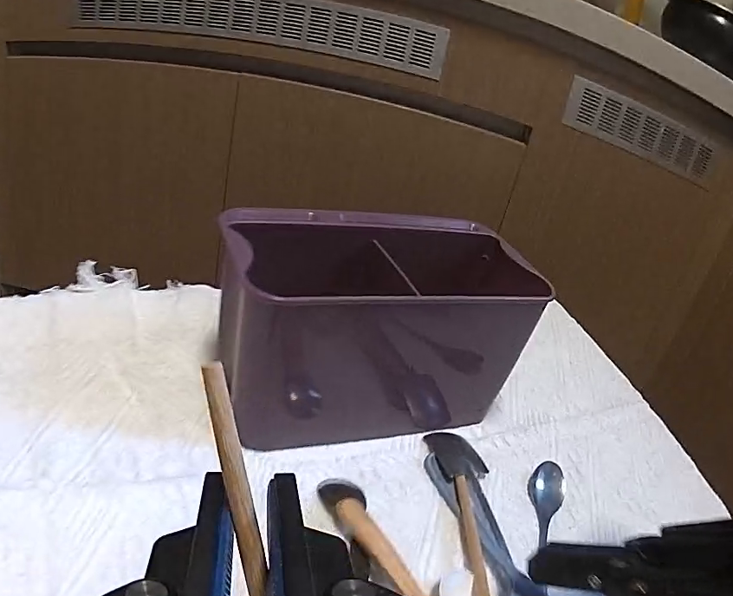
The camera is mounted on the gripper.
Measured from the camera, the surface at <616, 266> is 849 mm away.
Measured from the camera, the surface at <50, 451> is 240 mm away.
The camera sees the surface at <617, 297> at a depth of 876 mm.
